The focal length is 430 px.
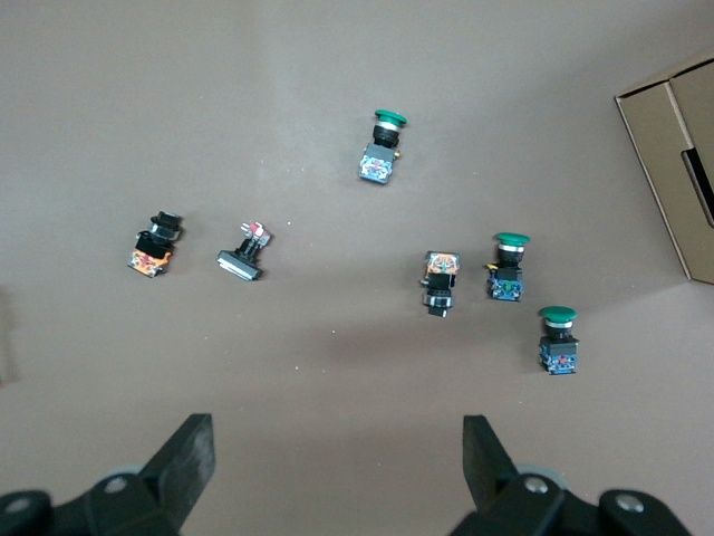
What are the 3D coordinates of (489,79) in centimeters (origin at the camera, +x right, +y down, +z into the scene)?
(14.9, -22.0, 49.6)

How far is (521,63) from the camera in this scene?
49.3cm

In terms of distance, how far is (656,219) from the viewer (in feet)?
1.693

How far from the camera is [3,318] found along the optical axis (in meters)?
0.547

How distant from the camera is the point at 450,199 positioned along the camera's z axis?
1.695ft

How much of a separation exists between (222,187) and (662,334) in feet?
1.883

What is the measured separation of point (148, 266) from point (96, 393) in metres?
0.198

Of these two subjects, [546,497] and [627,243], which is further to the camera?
[627,243]

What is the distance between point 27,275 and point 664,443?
2.771ft

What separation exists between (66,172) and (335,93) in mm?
340

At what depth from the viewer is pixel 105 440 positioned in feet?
1.870

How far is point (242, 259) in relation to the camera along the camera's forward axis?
0.507 metres

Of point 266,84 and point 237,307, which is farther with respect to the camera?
point 237,307

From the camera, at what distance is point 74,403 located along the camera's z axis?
563 millimetres

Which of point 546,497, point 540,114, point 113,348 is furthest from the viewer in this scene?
point 113,348

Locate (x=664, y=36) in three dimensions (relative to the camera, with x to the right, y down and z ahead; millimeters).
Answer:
(346, -265, 487)

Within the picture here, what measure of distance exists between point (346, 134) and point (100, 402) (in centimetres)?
46.8

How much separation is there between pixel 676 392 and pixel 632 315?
0.121 metres

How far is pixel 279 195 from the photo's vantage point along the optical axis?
0.519m

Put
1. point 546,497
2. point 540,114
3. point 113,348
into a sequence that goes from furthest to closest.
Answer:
1. point 113,348
2. point 540,114
3. point 546,497

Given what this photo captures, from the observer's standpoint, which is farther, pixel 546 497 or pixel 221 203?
pixel 221 203

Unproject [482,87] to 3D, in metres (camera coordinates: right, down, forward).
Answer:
(0.142, -0.211, 0.498)

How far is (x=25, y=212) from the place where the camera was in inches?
20.74
